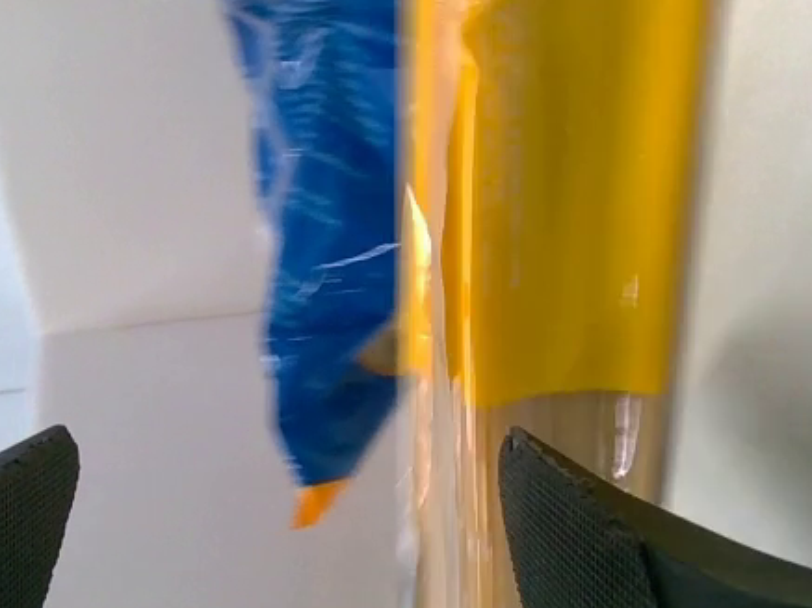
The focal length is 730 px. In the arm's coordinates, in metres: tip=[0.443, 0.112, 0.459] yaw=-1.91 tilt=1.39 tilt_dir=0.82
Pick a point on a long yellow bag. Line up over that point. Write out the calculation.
Long yellow bag: pixel (562, 23)
Going straight down, the gripper lands at: (681, 399)
Error right in the picture ~ -0.028 m
Error up in the picture ~ 0.076 m
Picture right, in the arm's axes = (cos(yaw), sin(yaw)) = (cos(-1.91), sin(-1.91)) = (-0.333, -0.943)
Picture up, in the arm's axes = (-sin(yaw), cos(yaw)) = (0.943, -0.333)
Move = error right * picture right + error up * picture up = -0.028 * (-0.333, -0.943) + 0.076 * (0.943, -0.333) = (0.081, 0.001) m
New position = tip + move = (0.443, 0.112) + (0.081, 0.001) = (0.524, 0.113) m
Distance to move = sqrt(0.081**2 + 0.001**2) = 0.081 m
Lined up before the move (within 0.02 m)? 0.081 >= 0.02, so no
